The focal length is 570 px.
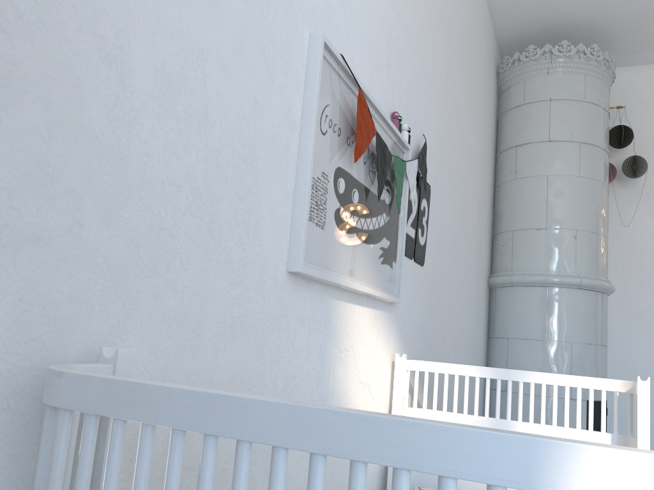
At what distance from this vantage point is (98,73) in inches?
25.5

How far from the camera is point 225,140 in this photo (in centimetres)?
89

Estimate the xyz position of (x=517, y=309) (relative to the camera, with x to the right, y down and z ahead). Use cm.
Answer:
(114, 36, 340)

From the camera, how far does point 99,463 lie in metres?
0.60

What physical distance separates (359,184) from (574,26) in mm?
2938

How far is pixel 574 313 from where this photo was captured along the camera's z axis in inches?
129

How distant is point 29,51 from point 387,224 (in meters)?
1.12

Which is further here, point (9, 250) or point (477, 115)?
point (477, 115)

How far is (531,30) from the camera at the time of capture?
3.67 metres

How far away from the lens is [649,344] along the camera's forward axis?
144 inches

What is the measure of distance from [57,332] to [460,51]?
2.45 m

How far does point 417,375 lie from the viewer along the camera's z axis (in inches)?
69.0

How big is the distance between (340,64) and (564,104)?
2.70m

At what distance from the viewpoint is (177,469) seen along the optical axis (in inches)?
17.6

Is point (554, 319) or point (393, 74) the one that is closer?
point (393, 74)

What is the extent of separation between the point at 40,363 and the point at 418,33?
5.63ft

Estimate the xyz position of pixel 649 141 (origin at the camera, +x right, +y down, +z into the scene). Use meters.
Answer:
(2.20, -0.74, 3.86)

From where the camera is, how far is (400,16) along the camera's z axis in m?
1.74

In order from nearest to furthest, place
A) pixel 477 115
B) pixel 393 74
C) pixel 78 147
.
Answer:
pixel 78 147 < pixel 393 74 < pixel 477 115

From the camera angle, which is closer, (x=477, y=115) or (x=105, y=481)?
(x=105, y=481)

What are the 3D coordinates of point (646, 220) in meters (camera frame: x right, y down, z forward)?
(2.14, -0.20, 3.79)

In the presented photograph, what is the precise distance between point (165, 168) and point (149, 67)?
5.1 inches

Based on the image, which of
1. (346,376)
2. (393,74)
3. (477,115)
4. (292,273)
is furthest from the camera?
(477,115)
